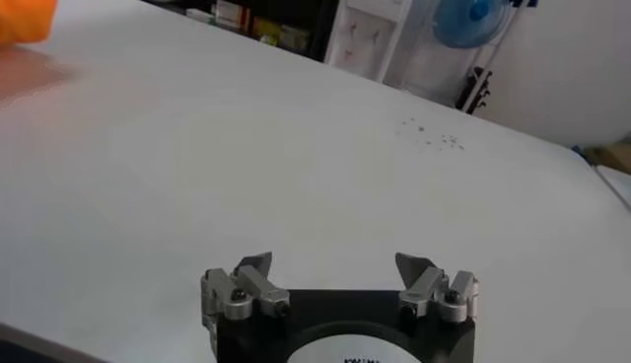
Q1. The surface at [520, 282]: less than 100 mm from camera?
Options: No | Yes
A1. No

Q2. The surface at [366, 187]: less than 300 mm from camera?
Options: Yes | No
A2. No

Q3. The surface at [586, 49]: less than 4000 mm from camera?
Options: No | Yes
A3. Yes

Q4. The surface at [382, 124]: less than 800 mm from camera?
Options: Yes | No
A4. Yes

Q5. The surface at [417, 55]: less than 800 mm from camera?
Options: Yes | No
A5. No

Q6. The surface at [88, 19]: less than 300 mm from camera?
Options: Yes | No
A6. No

